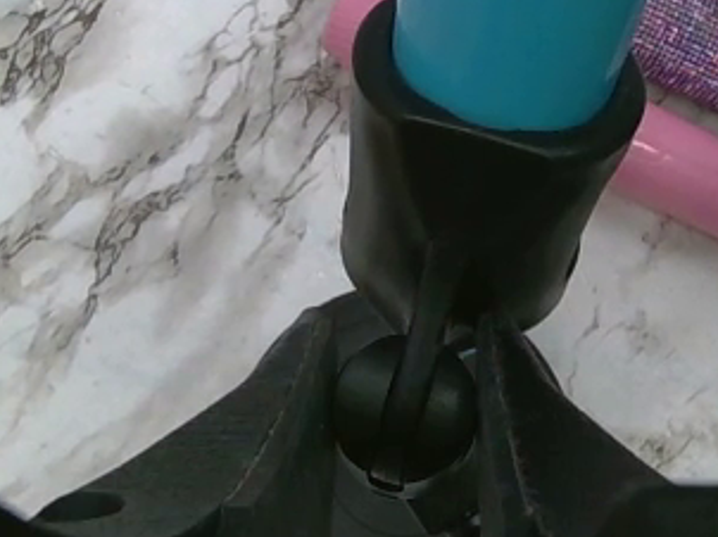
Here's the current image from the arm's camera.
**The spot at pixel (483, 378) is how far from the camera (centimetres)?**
Depth: 12.0 centimetres.

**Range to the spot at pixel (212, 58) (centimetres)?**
I'd say 35.0 centimetres.

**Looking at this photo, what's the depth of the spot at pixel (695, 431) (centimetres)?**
It's 32.4 centimetres away.

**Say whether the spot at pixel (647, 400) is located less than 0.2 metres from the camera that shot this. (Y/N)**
N

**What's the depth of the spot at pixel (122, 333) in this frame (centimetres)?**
Maybe 32.6 centimetres.

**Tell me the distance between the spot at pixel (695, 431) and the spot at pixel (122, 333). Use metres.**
About 0.202 metres.

